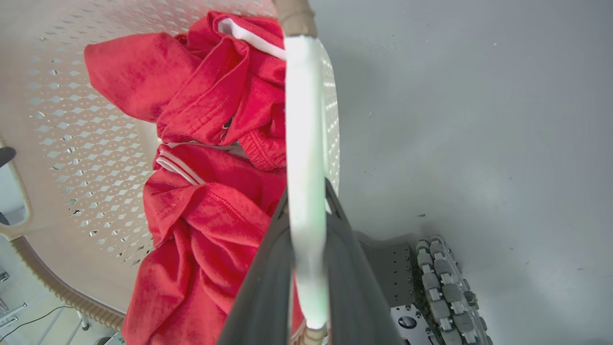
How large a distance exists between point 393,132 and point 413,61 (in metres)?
0.112

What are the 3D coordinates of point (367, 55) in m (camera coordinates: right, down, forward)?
(0.100, -0.182, 0.377)

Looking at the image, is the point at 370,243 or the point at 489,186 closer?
the point at 489,186

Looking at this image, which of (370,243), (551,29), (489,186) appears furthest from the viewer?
(370,243)

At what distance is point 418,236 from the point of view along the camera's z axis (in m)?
0.445

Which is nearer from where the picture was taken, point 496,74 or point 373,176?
point 496,74

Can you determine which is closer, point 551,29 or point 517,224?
point 551,29

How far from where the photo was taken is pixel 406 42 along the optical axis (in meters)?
0.354

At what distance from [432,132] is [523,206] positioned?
191mm

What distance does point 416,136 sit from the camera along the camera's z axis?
39.1 cm

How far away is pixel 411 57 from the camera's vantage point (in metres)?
0.359

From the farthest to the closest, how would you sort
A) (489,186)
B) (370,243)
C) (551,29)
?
(370,243), (489,186), (551,29)

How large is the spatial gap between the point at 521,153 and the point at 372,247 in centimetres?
29.8

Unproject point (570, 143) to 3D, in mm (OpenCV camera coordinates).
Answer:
(387, -38, 325)

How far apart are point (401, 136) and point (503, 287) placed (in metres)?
0.342

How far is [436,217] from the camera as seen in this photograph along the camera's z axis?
42.3 centimetres

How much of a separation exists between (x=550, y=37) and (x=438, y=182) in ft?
0.813

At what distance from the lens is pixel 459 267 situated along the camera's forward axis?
0.433 m

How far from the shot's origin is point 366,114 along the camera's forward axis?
407 mm

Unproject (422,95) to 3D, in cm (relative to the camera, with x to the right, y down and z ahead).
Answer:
(18.5, -11.8, 36.9)

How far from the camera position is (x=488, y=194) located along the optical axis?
383mm

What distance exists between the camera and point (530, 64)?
313 millimetres

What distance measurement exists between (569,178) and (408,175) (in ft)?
0.759
